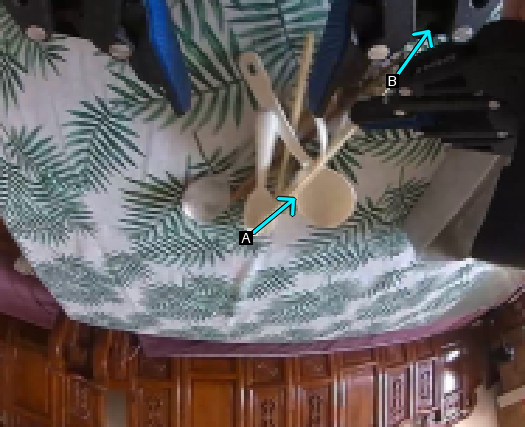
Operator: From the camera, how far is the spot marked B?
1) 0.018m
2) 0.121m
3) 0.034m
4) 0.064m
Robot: 4)
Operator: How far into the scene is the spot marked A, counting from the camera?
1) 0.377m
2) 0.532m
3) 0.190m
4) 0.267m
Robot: 4)
